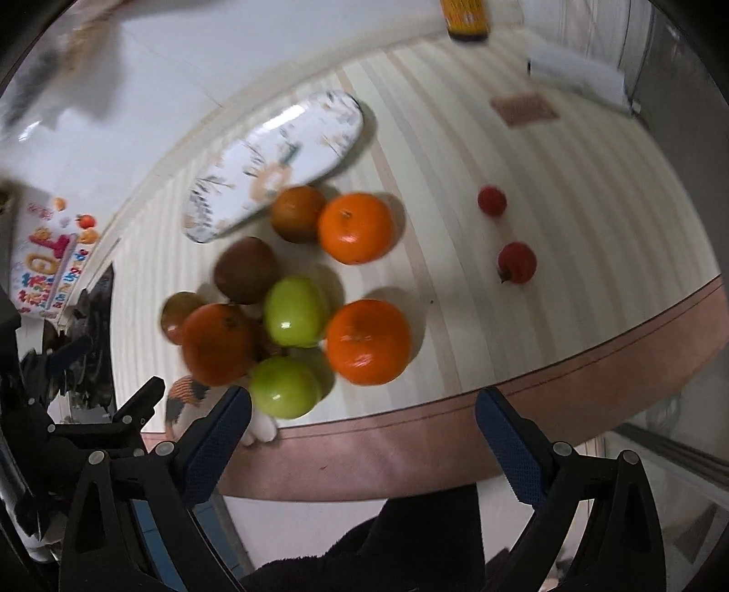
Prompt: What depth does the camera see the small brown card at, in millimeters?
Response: 217 mm

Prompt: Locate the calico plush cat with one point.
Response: This image doesn't seem to have a calico plush cat in it.

